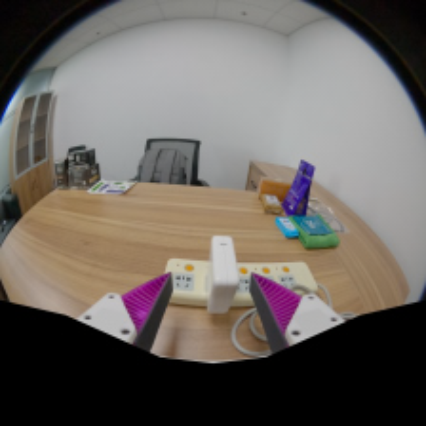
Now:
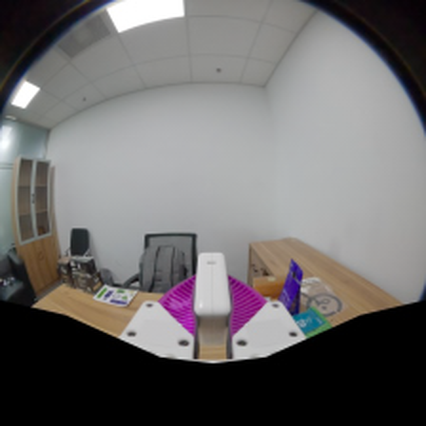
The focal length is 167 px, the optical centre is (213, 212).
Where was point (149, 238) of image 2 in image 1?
[151, 142]
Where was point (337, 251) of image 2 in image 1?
[337, 188]
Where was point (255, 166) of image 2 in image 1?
[267, 94]
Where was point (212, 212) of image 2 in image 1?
[216, 127]
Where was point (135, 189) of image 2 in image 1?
[141, 101]
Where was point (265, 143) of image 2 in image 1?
[280, 78]
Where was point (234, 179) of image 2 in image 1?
[244, 101]
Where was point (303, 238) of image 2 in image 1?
hidden
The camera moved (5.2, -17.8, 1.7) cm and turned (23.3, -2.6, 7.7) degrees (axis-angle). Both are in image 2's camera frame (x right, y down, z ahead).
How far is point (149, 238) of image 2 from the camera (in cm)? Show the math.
In image 1: (151, 142)
Lens distortion: too large to triangulate
Depth by eye ~ 121.6 cm
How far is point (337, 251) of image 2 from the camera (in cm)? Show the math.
In image 1: (337, 188)
Lens distortion: too large to triangulate
Depth by eye ~ 82.4 cm
